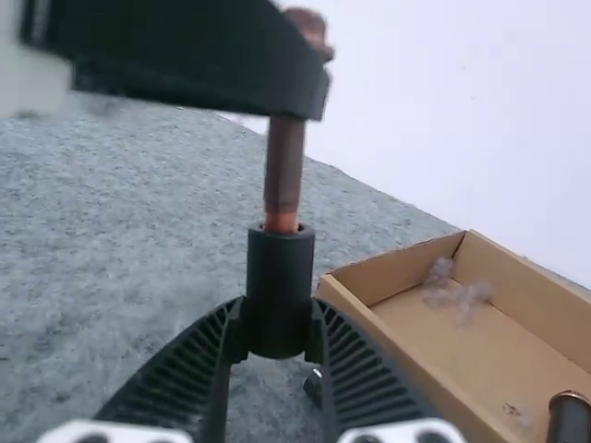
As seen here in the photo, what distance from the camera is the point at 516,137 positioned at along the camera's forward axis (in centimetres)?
38.8

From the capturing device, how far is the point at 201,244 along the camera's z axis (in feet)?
0.942

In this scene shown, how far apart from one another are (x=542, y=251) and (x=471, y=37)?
0.701ft

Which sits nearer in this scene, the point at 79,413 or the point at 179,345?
the point at 179,345

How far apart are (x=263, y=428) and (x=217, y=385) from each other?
9.8cm

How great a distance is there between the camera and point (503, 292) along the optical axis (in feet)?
0.954

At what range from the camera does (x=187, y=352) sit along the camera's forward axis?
96 mm

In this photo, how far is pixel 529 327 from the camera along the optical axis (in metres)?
0.282

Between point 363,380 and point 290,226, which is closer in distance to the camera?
point 363,380

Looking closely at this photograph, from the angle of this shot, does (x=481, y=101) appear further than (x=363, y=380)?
Yes

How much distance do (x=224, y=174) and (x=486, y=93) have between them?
0.259m

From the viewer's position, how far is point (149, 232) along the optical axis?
28.3 centimetres

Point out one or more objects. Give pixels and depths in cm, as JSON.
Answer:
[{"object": "black sleeve", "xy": [278, 278], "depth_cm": 11.3}]

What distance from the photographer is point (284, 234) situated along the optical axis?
0.113m

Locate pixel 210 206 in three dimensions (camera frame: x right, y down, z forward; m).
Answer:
(-0.077, -0.013, 0.339)

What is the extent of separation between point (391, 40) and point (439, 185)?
0.159m

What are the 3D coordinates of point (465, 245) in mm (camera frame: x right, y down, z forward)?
(118, 17, 305)

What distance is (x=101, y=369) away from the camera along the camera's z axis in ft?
0.588
